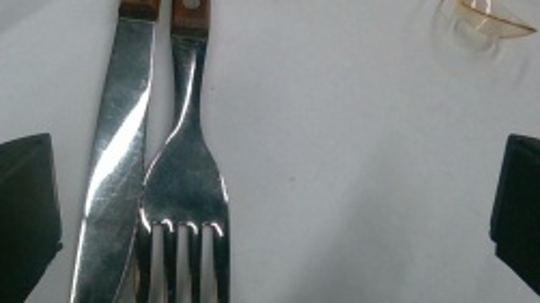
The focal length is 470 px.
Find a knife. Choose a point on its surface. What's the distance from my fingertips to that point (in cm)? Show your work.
Where the fingertips would meet: pixel (272, 151), depth ≈ 11.4 cm
Knife: pixel (117, 157), depth ≈ 13.1 cm
Forward = object depth − fingertip depth = 13.1 − 11.4 = 1.7 cm
Right of the fingertips ≈ -4.2 cm
Down from the fingertips ≈ 0.3 cm
Distance = √(forward² + right² + down²) = √(1.7² + (-4.2)² + 0.3²) = 4.5 cm
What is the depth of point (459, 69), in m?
0.17
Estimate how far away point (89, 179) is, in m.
0.13
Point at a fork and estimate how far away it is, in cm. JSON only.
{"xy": [183, 200], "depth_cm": 12.7}
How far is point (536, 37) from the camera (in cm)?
19.2
